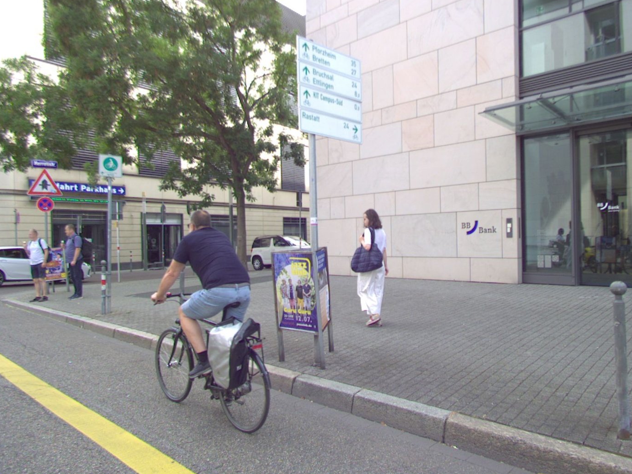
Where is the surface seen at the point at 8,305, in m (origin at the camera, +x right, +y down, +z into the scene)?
(-7.96, 1.74, 12.43)

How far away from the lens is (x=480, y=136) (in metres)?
10.7

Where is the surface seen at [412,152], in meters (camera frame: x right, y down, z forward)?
(2.59, -2.19, 12.09)

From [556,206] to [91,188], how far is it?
24.8m

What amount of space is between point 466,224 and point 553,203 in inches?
725

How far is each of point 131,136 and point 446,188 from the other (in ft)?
36.9

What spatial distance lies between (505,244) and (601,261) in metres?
7.48

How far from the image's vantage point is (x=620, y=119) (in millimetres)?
8910

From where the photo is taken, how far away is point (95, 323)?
8557 millimetres

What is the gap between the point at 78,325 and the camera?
897 cm

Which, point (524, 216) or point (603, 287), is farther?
point (524, 216)

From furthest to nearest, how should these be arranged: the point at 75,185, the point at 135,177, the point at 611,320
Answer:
the point at 135,177, the point at 75,185, the point at 611,320

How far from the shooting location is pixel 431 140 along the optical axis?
11.7 m

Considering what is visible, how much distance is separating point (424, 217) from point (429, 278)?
1.54 metres

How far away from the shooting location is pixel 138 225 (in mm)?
28874

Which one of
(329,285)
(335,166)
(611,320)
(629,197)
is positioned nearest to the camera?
(329,285)

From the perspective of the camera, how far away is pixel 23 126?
1558 centimetres

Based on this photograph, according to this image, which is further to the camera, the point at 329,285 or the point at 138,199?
the point at 138,199

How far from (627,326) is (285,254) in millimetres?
4509

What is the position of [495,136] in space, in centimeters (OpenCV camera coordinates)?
(423, -229, 1053)

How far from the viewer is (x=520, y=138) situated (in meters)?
10.3

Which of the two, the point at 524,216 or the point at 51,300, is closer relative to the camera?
the point at 524,216

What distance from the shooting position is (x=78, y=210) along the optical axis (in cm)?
2623
